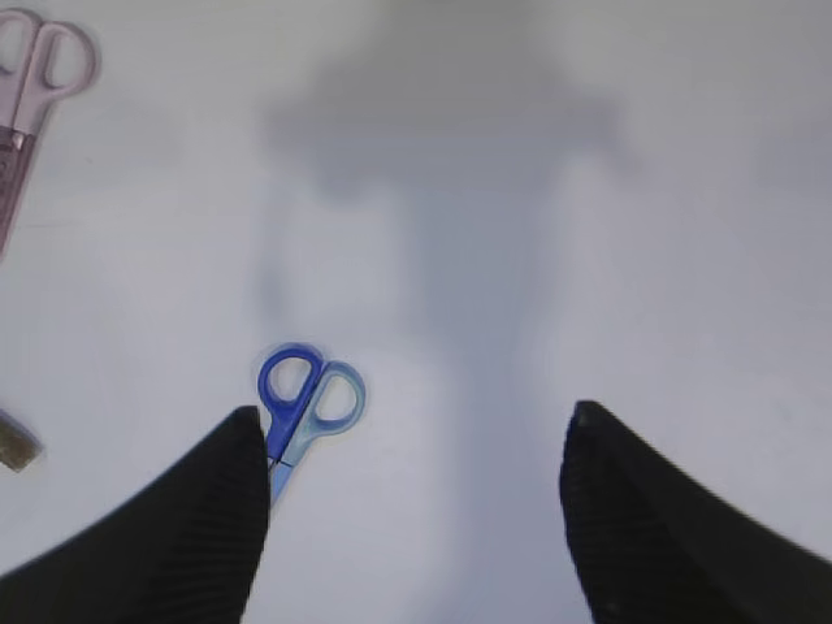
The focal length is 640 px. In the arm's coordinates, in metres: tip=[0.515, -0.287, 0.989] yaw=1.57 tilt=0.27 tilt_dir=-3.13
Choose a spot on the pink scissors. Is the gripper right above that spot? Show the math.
Pink scissors: pixel (27, 91)
Going straight down, the gripper lands at: (406, 278)
Error right in the picture: about -0.177 m
Error up in the picture: about 0.088 m
Picture right, in the arm's axes = (cos(yaw), sin(yaw)) = (cos(1.57), sin(1.57)) = (0.001, 1.000)
Picture up, in the arm's axes = (-sin(yaw), cos(yaw)) = (-1.000, 0.001)
Move = error right * picture right + error up * picture up = -0.177 * (0.001, 1.000) + 0.088 * (-1.000, 0.001) = (-0.088, -0.177) m
Goal = tip + move = (0.515, -0.287) + (-0.088, -0.177) = (0.427, -0.464) m
Length of the move = sqrt((-0.088)^2 + (-0.177)^2) = 0.198 m
Lined up (within 0.02 m)? 0.198 >= 0.02, so no
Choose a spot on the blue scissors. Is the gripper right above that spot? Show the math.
Blue scissors: pixel (299, 425)
Going straight down, the gripper lands at: (406, 278)
Error right in the picture: about -0.052 m
Error up in the picture: about -0.072 m
Picture right, in the arm's axes = (cos(yaw), sin(yaw)) = (cos(1.57), sin(1.57)) = (0.001, 1.000)
Picture up, in the arm's axes = (-sin(yaw), cos(yaw)) = (-1.000, 0.001)
Move = error right * picture right + error up * picture up = -0.052 * (0.001, 1.000) + (-0.072) * (-1.000, 0.001) = (0.072, -0.052) m
Goal = tip + move = (0.515, -0.287) + (0.072, -0.052) = (0.587, -0.339) m
Length of the move = sqrt(0.072^2 + (-0.052)^2) = 0.089 m
Lined up (within 0.02 m)? 0.089 >= 0.02, so no
